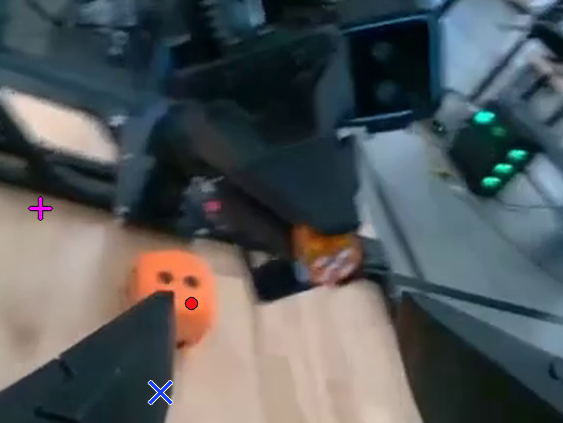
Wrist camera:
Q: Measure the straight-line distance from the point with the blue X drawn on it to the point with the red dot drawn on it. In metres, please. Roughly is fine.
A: 0.4 m
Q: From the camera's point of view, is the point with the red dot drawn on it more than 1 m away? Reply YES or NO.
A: NO
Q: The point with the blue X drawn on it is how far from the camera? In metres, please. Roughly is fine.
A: 0.1 m
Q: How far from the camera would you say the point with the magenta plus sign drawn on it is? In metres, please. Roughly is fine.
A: 0.6 m
